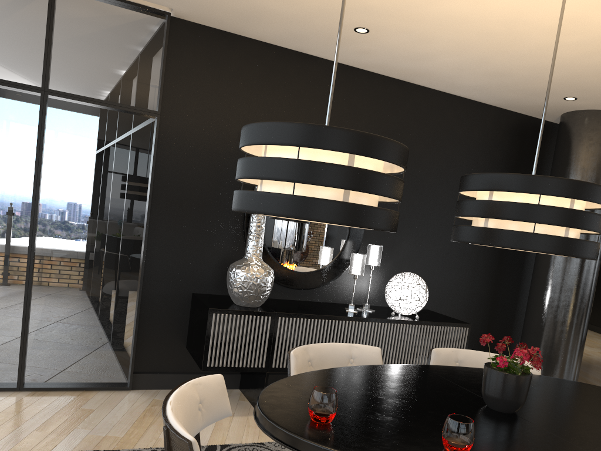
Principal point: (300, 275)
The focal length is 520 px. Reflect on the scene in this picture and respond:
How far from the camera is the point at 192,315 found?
3.94 m

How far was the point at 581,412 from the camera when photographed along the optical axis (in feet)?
7.27

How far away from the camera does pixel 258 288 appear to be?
12.0 ft

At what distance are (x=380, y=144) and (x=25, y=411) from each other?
9.71ft

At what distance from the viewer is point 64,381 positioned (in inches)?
147

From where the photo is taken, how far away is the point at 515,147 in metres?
5.02

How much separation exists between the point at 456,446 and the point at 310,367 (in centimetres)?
111

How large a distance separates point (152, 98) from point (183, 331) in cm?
173

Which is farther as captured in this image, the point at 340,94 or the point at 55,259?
the point at 340,94

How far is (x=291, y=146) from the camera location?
1497 mm

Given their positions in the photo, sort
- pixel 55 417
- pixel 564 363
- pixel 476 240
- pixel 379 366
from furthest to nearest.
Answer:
pixel 564 363 > pixel 55 417 > pixel 379 366 > pixel 476 240

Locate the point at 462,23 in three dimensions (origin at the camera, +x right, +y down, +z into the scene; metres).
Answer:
(0.98, -1.53, 3.16)

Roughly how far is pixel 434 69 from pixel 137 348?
3.14m

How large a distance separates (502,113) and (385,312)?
2.25 metres

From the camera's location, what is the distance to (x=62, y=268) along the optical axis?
362 cm

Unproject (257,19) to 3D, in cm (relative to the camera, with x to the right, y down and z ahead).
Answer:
(-29, -174, 353)

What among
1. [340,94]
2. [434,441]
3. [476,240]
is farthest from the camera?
[340,94]

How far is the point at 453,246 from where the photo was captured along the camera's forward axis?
490cm

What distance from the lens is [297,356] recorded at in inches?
97.6

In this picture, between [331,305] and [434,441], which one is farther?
[331,305]

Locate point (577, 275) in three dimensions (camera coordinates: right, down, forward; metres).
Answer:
(2.49, 0.00, 4.66)

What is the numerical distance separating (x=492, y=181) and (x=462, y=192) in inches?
12.5
